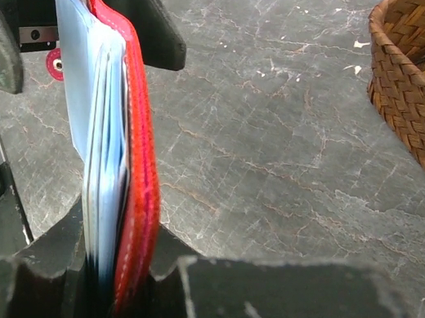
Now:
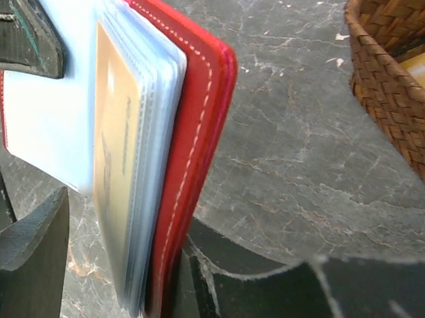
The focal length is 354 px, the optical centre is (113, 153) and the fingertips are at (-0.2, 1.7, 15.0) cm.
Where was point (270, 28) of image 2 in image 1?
[287, 33]
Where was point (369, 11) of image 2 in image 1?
[393, 20]
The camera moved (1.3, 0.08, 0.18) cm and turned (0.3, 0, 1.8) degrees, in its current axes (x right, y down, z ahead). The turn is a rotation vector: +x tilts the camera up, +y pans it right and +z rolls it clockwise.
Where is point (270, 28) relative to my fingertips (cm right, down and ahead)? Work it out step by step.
In image 1: (287, 33)
Lens distortion: small
Corrected for the turn = (287, 33) rotated by (-0.3, 0, -1.8) degrees = (283, 30)
Shift in x = 283 - 270 = 13 px
Pixels from centre = 283 - 113 = 170 px
Depth = (focal length * move right - pixels from centre * move ahead) / shift = (354 * 1.3 - 170 * 0.18) / 13 = (460.2 - 30.6) / 13 = 429.6 / 13 = 33.0 cm
Right of the camera: about 14.8 cm
Down from the camera: about -11.7 cm
Offset = (right, down, depth) - fingertips = (14.8, -11.7, 33.0) - (-0.2, 1.7, 15.0) = (15.0, -13.4, 18.0) cm
Would closing now pinch that exact spot? no
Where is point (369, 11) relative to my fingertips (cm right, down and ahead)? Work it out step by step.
In image 1: (393, 20)
Lens distortion: small
Corrected for the turn = (393, 20) rotated by (-0.3, 0, -1.8) degrees = (388, 13)
Shift in x = 388 - 369 = 19 px
Pixels from centre = 388 - 113 = 275 px
Depth = (focal length * move right - pixels from centre * move ahead) / shift = (354 * 1.3 - 275 * 0.18) / 19 = (460.2 - 49.5) / 19 = 410.7 / 19 = 21.6 cm
Right of the camera: about 15.8 cm
Down from the camera: about -8.8 cm
Offset = (right, down, depth) - fingertips = (15.8, -8.8, 21.6) - (-0.2, 1.7, 15.0) = (16.0, -10.5, 6.6) cm
Would closing now pinch that exact spot? no
